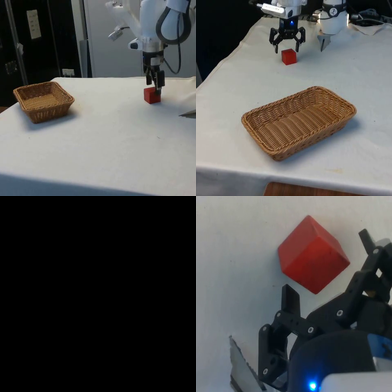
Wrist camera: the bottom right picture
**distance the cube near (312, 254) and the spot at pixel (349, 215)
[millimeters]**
Looks like 73 mm.

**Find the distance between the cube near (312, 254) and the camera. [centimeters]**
It's about 23 cm away.

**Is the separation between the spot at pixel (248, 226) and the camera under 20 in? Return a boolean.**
True

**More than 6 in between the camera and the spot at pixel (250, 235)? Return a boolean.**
True

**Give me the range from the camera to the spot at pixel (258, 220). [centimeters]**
Around 26 cm.

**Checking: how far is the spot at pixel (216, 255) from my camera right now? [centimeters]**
Looks like 27 cm.

